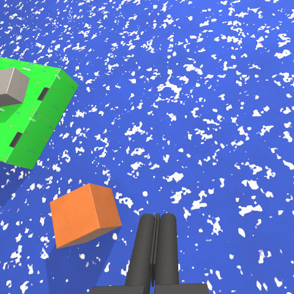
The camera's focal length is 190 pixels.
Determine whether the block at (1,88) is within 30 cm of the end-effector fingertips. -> yes
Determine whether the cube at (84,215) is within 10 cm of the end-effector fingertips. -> yes
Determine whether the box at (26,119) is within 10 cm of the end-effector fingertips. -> no
